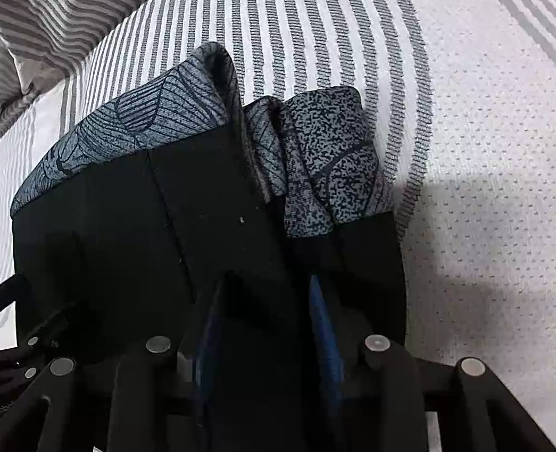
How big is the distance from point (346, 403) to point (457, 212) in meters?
0.11

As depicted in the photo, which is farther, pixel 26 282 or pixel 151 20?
pixel 151 20

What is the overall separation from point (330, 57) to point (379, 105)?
0.04m

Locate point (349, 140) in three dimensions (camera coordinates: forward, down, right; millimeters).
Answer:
(118, -32, 27)

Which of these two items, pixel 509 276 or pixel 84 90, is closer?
pixel 509 276

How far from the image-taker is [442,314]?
0.14m

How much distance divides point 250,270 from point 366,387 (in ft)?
0.17

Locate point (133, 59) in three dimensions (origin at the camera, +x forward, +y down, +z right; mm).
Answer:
(259, -155, -136)

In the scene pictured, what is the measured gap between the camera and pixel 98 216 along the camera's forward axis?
5.08 inches

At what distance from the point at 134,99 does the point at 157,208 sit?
4.1 cm

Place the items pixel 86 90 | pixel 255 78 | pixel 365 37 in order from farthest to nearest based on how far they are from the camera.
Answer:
pixel 86 90 > pixel 255 78 > pixel 365 37

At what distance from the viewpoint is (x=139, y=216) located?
0.12m

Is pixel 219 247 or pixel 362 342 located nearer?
pixel 362 342

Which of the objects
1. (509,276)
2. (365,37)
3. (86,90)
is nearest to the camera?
(509,276)

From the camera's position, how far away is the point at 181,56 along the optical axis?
22.6cm

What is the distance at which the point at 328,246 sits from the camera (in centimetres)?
11.1

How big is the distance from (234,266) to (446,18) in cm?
17.3

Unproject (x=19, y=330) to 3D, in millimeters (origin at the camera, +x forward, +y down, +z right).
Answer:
(201, 93, -213)

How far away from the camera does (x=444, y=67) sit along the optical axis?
142 millimetres

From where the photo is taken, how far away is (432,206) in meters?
0.14

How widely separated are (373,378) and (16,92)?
52.9 centimetres

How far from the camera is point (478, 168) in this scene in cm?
13.4

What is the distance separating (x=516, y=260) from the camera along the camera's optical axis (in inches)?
4.88
